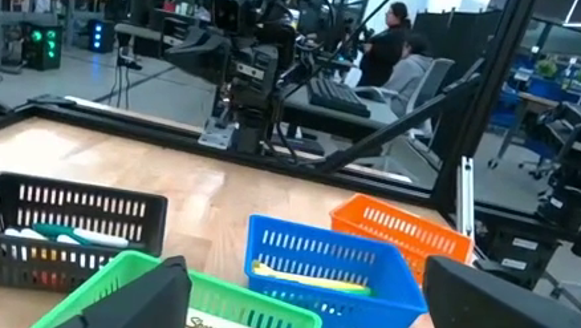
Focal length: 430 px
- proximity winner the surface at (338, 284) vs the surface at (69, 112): the surface at (338, 284)
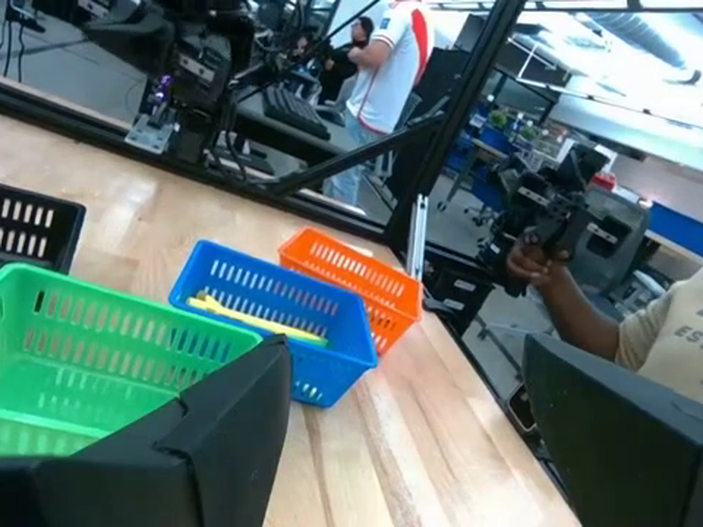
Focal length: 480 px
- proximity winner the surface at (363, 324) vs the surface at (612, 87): the surface at (363, 324)
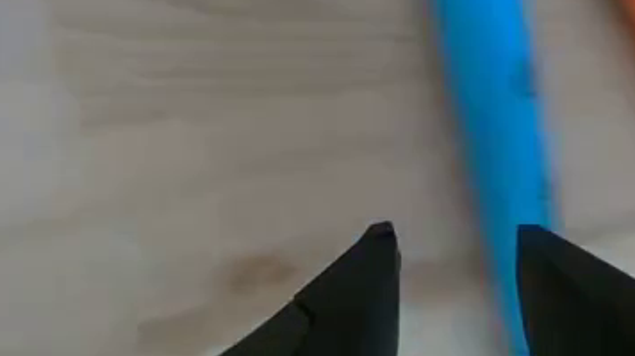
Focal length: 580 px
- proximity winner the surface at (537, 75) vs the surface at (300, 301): the surface at (300, 301)
